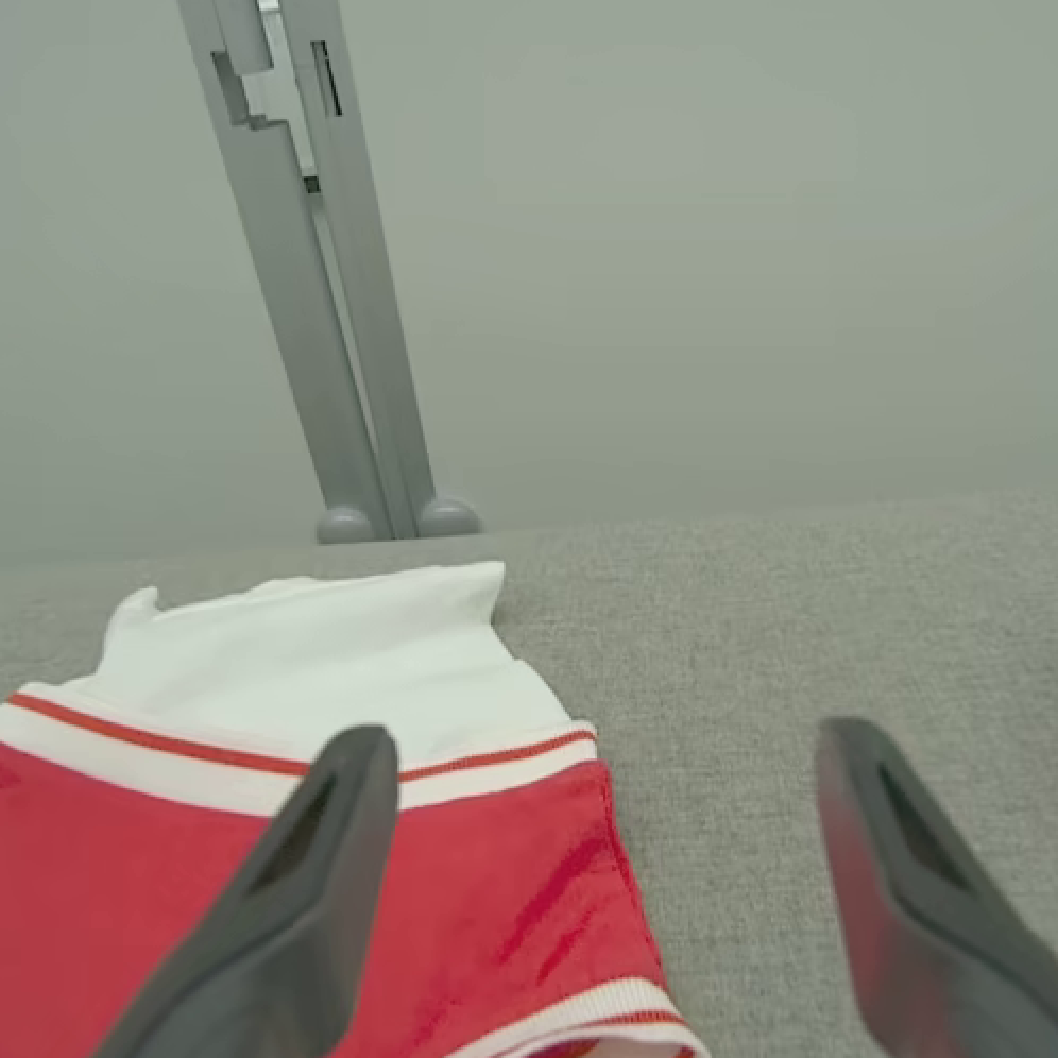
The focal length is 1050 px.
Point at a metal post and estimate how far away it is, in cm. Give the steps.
Position in the image: (296, 236)
Edges: (247, 238), (377, 204)
Span in pixels = √((377 - 247)² + (238 - 204)²) = 134 px
Actual span ≈ 7.8 cm
Depth = focal length · actual span / span in pixels = 1050 · 7.8 / 134 = 61.1 cm
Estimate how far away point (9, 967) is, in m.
0.21
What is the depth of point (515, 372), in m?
0.63
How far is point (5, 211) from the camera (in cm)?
59.0
